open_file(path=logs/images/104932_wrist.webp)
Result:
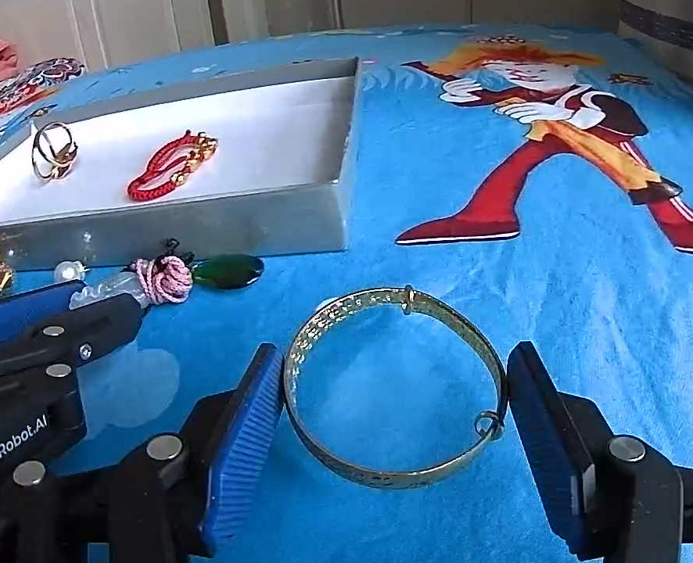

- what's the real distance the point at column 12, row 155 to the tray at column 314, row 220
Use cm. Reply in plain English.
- It's about 30.8 centimeters.
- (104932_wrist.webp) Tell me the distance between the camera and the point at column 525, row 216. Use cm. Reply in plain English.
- That's 20.2 centimeters.
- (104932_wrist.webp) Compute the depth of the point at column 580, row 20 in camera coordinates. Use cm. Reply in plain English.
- I'd say 67.4 centimeters.
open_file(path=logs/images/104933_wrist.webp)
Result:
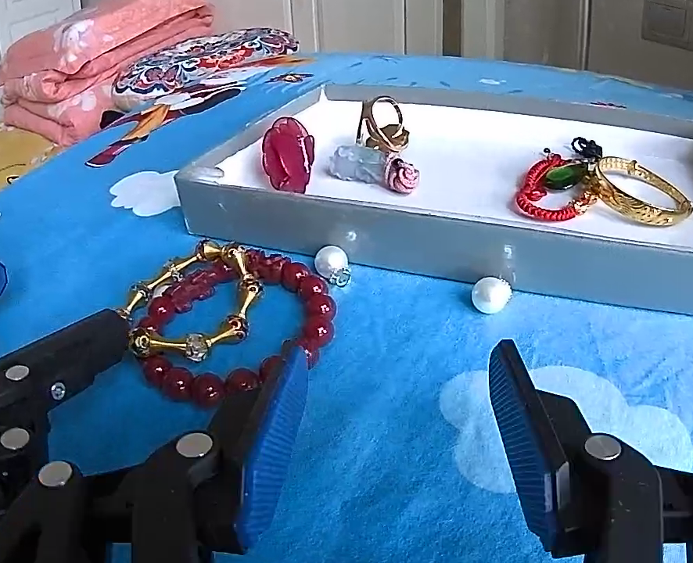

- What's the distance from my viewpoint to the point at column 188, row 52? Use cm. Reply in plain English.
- I'd say 83.1 centimeters.
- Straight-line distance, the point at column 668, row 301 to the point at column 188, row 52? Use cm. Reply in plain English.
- About 92.1 centimeters apart.
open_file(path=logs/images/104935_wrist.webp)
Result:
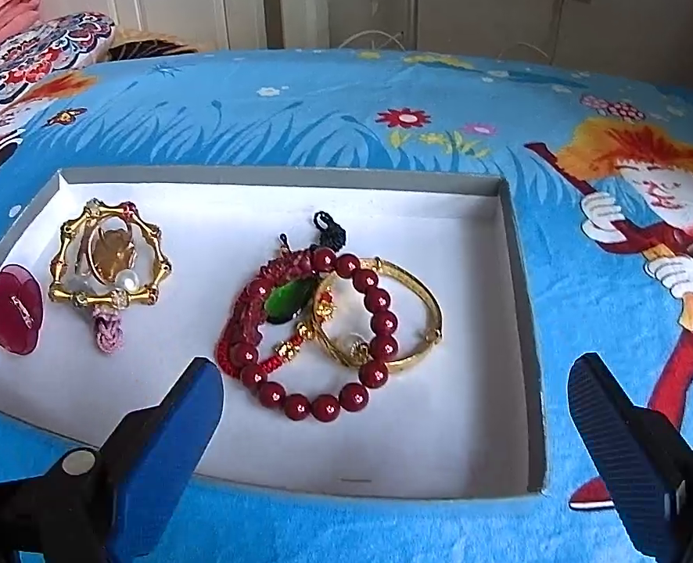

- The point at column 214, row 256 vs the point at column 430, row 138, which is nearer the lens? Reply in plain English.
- The point at column 214, row 256 is in front.
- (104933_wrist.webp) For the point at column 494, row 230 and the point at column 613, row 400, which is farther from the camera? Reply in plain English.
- The point at column 494, row 230, I'd say.
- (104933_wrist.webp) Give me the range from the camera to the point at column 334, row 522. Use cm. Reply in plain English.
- It's roughly 12.1 centimeters from the lens.
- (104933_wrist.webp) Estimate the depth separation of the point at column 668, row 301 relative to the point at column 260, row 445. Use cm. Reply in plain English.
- Depth difference is 7.7 centimeters.
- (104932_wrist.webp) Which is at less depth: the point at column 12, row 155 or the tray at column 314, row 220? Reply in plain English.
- the tray at column 314, row 220
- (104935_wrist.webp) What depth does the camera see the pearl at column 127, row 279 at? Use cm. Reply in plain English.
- Its depth is about 23.4 centimeters.
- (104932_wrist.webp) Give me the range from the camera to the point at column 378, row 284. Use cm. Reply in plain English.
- I'd say 18.3 centimeters.
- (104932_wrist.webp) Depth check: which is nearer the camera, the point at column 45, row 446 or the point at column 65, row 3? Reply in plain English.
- Going with the point at column 45, row 446.
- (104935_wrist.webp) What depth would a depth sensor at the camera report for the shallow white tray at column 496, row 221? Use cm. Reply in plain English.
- 25.5 centimeters, roughly.
